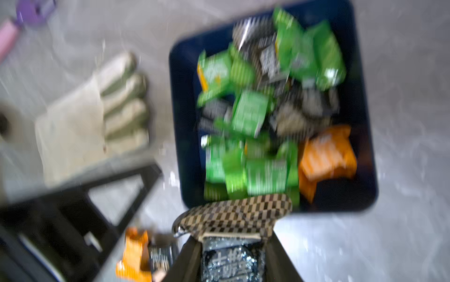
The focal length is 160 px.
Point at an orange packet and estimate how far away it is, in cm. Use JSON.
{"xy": [328, 160], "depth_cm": 16.8}
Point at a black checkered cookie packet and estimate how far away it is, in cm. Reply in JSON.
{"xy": [252, 214], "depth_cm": 8.1}
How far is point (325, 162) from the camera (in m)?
0.169
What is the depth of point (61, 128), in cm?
29.4
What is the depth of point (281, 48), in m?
0.153
